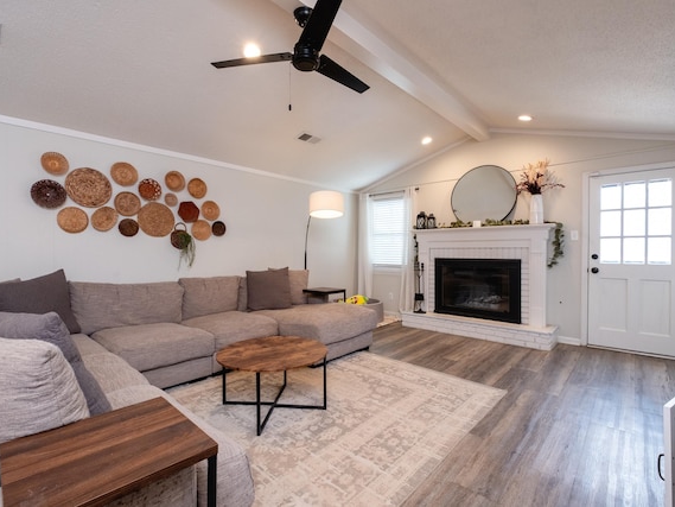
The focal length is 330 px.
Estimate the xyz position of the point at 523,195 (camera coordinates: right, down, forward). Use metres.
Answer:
(2.54, -0.79, 4.61)

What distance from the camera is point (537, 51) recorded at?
246 cm

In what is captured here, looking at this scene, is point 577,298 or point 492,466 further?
point 577,298

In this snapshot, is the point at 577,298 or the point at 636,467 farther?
the point at 577,298

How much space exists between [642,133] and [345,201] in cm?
403

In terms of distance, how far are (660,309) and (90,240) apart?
6107 mm

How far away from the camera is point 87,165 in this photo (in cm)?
326

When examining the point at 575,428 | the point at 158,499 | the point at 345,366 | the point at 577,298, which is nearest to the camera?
the point at 158,499

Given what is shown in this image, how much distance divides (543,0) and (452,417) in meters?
2.70

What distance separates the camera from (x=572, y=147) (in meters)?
4.26

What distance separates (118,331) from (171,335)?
19.3 inches

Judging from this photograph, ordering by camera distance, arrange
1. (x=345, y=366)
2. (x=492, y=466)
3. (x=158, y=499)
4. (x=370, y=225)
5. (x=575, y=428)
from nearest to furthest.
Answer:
(x=158, y=499) → (x=492, y=466) → (x=575, y=428) → (x=345, y=366) → (x=370, y=225)

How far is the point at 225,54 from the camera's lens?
269 cm

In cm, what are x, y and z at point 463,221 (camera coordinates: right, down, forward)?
(189, -48, 508)

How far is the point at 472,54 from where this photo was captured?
8.83 ft

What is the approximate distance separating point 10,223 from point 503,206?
219 inches

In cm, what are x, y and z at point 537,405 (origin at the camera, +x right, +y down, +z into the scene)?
(156, 118, 263)

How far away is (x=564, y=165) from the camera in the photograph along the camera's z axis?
4.32 m

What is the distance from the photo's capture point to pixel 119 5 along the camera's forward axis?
2119mm

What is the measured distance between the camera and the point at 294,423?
231 cm

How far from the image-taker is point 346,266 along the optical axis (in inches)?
245

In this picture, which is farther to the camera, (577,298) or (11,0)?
(577,298)

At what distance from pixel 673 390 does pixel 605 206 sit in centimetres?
211
